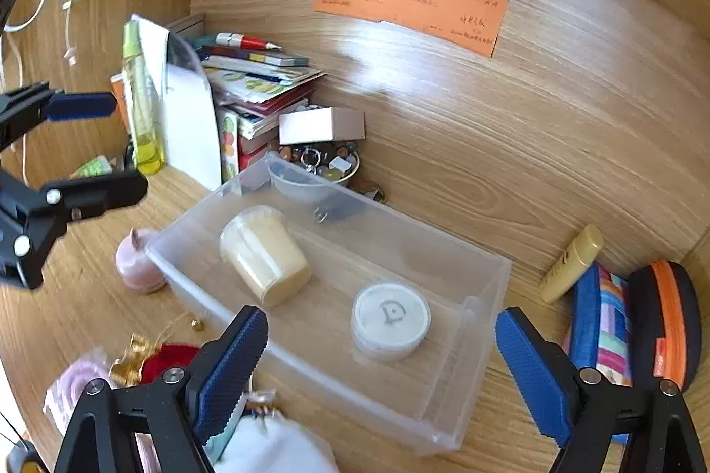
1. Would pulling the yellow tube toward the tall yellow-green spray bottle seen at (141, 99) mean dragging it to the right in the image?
no
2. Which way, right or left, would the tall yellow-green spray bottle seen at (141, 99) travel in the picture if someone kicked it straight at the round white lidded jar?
right
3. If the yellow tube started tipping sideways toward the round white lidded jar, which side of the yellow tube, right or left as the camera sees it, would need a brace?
left
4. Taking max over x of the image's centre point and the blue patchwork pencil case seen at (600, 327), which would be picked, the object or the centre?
the object
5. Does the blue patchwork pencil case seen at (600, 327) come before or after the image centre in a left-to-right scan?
after
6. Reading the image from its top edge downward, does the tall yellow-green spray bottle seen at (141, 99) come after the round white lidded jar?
no
